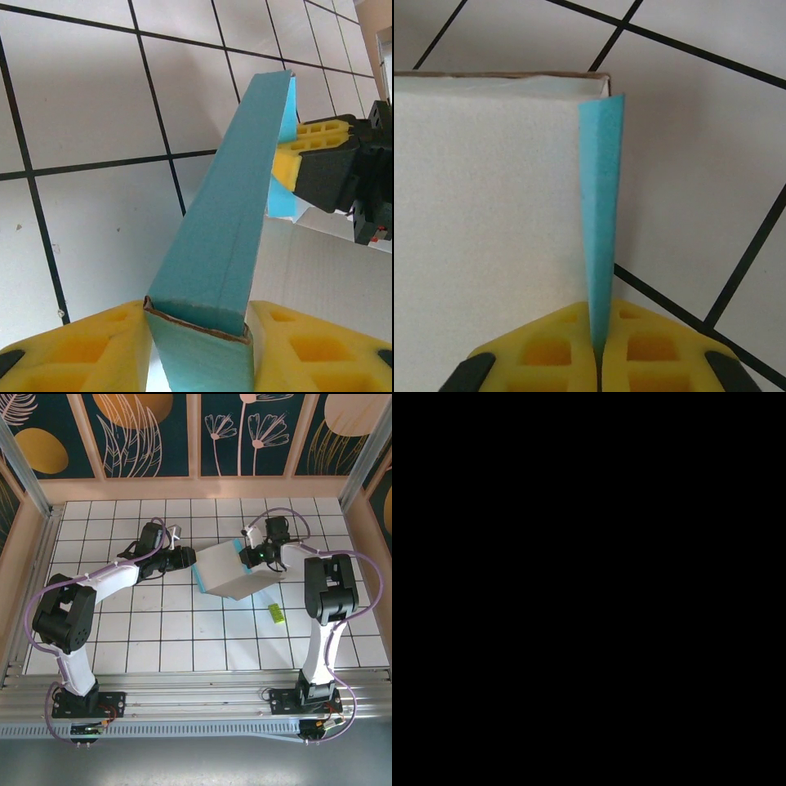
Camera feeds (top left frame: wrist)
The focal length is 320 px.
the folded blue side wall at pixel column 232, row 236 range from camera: 10 centimetres.
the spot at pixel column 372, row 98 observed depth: 55 centimetres.
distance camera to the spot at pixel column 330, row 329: 7 centimetres.
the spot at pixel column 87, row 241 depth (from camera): 19 centimetres.
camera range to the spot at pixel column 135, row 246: 21 centimetres.
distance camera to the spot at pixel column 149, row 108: 24 centimetres.
